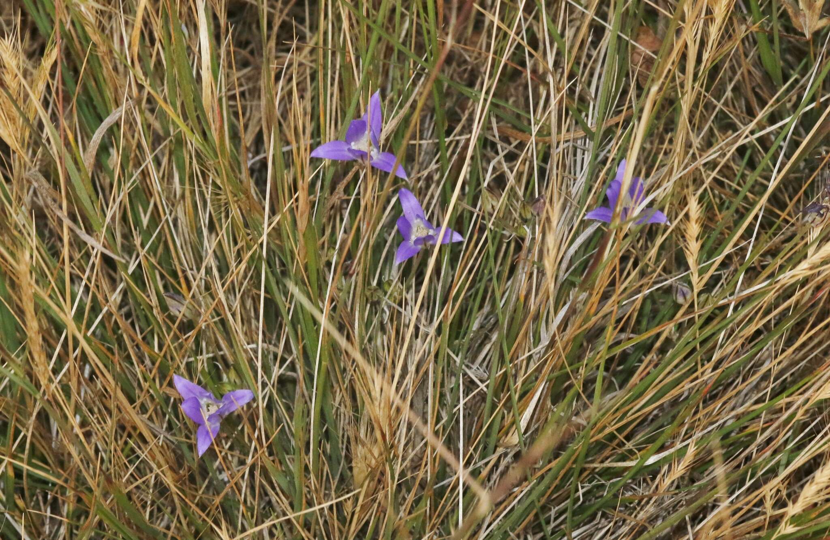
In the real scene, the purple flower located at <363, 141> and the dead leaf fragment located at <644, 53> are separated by 11.7 centimetres, point to point.
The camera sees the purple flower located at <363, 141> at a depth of 36.4 centimetres.
